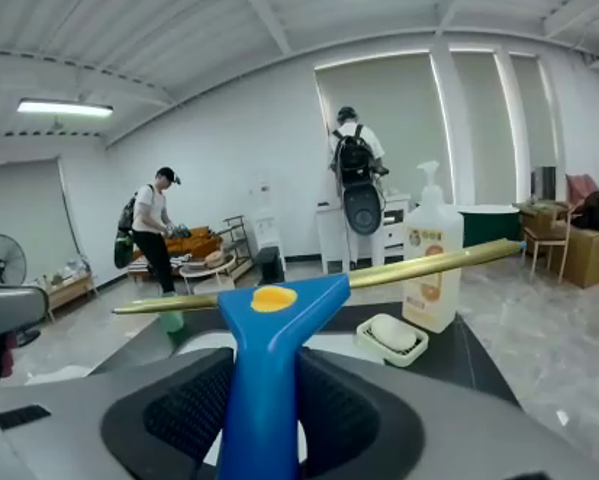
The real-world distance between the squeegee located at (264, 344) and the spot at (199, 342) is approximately 0.49 meters.
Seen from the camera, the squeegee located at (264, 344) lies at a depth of 0.10 meters.
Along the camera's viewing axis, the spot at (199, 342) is 0.48 meters out.
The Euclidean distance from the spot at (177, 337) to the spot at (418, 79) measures 3.67 meters.
